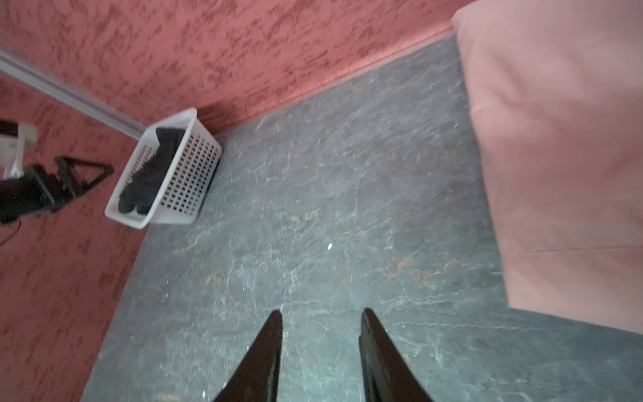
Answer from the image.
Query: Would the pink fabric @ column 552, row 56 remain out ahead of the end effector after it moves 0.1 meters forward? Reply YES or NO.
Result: YES
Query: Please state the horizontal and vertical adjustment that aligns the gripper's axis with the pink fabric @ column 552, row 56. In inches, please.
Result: right 8.3 inches; up 3.9 inches
